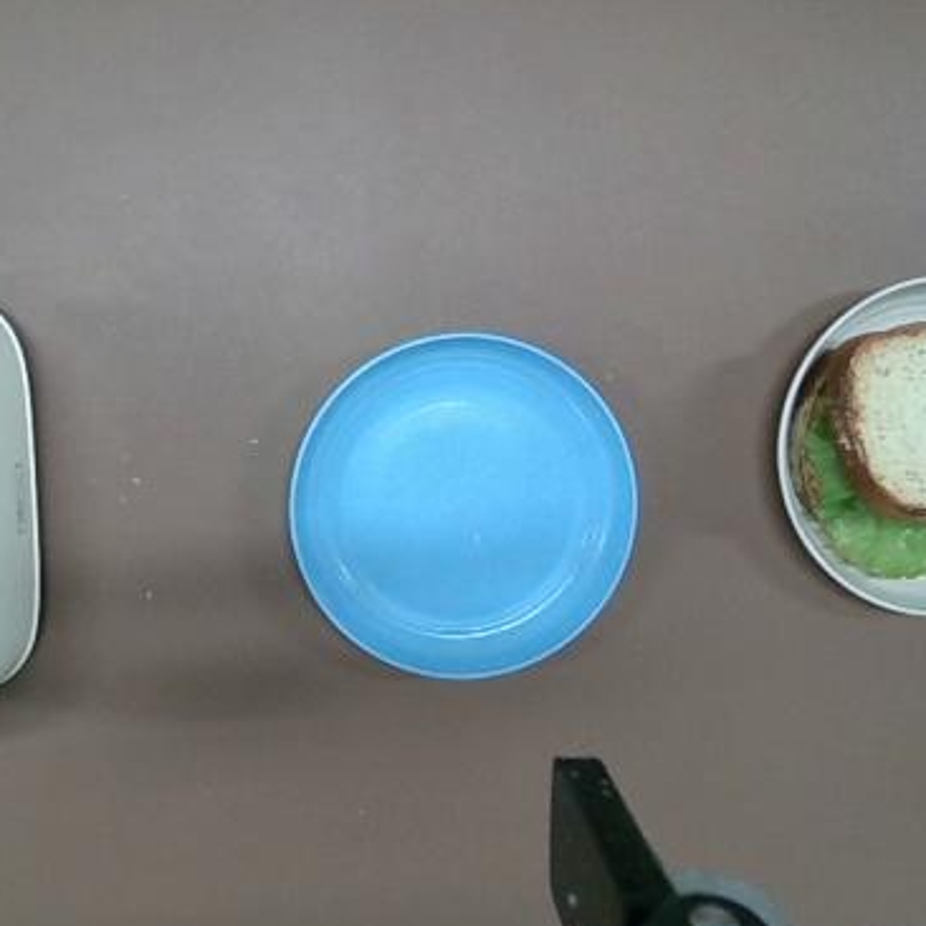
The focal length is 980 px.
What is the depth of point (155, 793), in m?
0.590
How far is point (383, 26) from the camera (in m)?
0.566
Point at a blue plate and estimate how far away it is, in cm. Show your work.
Pixel: (461, 484)
Edges: (292, 506), (636, 506)
Apparent size = 636 − 292 = 344 px
Actual size ≈ 19.9 cm
Distance from the camera = focal length × actual size ÷ apparent size = 980 × 19.9 ÷ 344 = 56.7 cm
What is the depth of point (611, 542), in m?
0.570
